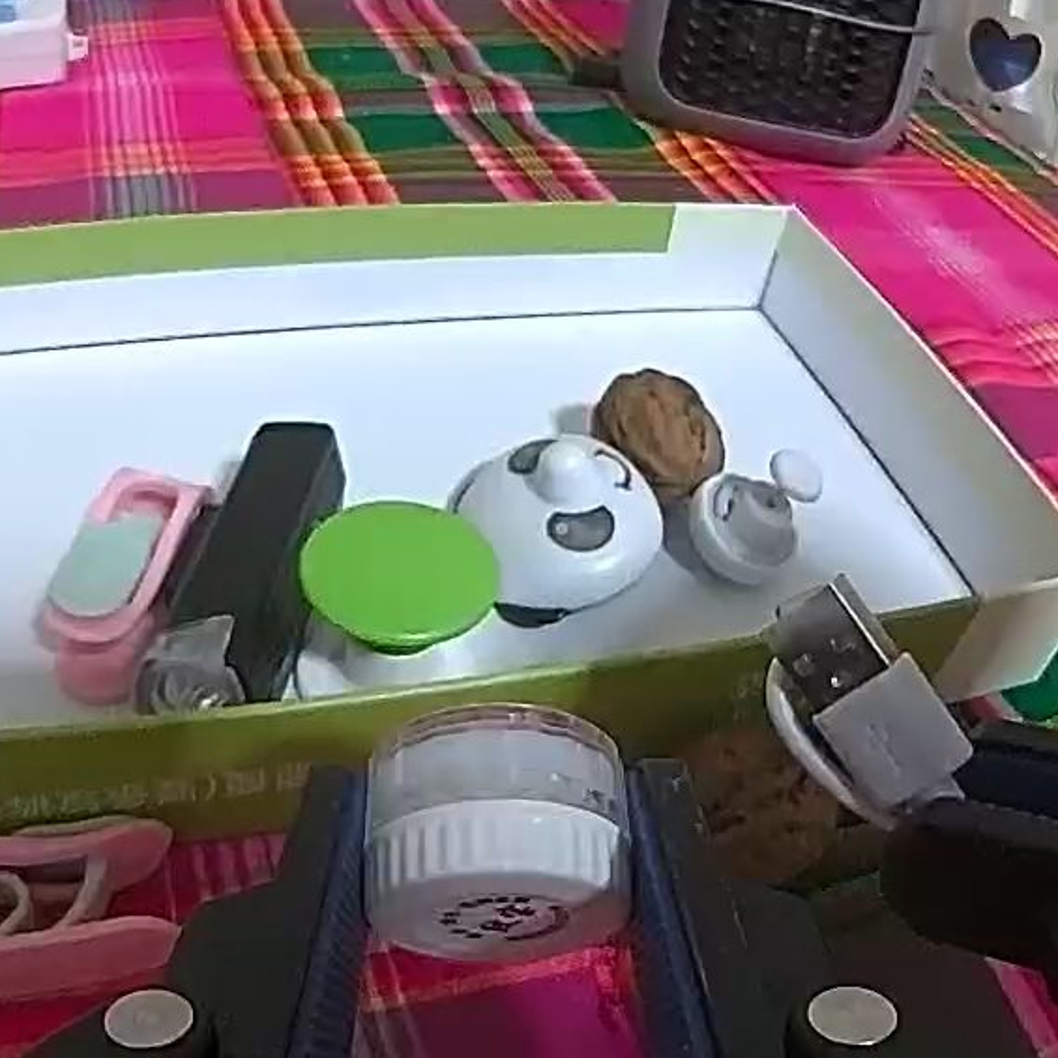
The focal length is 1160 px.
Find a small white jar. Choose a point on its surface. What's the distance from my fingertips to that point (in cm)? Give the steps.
Where the fingertips would meet: at (491, 802), depth: about 13.1 cm
Small white jar: at (495, 828), depth: about 10.5 cm
Forward = object depth - fingertip depth = 10.5 - 13.1 = -2.6 cm
Right of the fingertips: about 0.0 cm
Down from the fingertips: about -0.4 cm
Total distance = sqrt(forward^2 + right^2 + down^2) = sqrt((-2.6)^2 + 0.0^2 + (-0.4)^2) = 2.6 cm
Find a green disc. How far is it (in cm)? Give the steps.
Pixel: (401, 566)
Edge pixels: (296, 579), (499, 579)
Apparent size = 499 - 296 = 203 px
True size: about 3.4 cm
Distance = focal length * true size / apparent size = 1160 * 3.4 / 203 = 19.4 cm
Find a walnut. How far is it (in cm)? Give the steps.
Pixel: (658, 426)
Edge pixels: (611, 381), (711, 476)
Apparent size = sqrt((711 - 611)^2 + (476 - 381)^2) = 138 px
True size: about 3.0 cm
Distance = focal length * true size / apparent size = 1160 * 3.0 / 138 = 25.2 cm
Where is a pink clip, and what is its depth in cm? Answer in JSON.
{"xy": [17, 903], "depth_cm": 15.5}
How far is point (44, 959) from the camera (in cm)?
14.8
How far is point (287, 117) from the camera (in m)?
0.405
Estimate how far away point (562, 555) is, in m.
0.220
